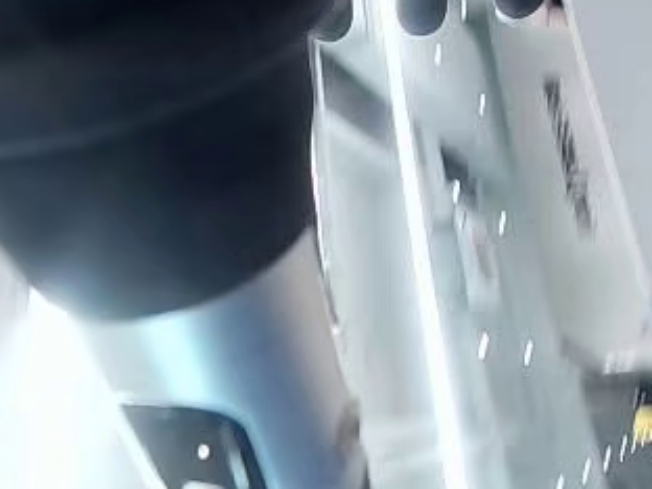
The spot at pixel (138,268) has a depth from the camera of 6 cm.
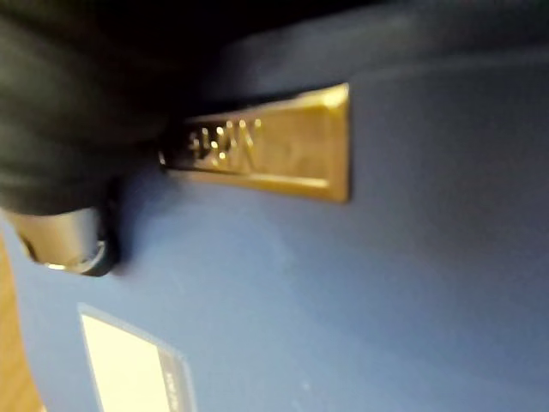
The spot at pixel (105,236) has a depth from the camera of 12 cm.
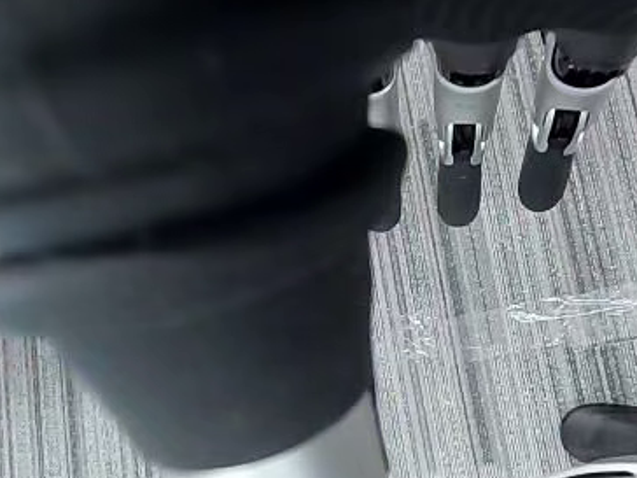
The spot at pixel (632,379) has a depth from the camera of 49 cm.
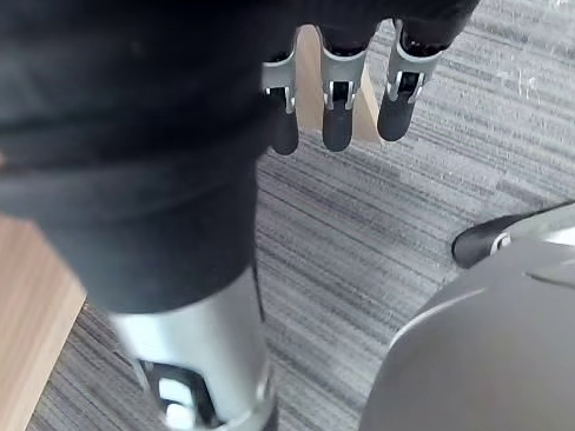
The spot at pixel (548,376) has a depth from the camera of 10 cm.
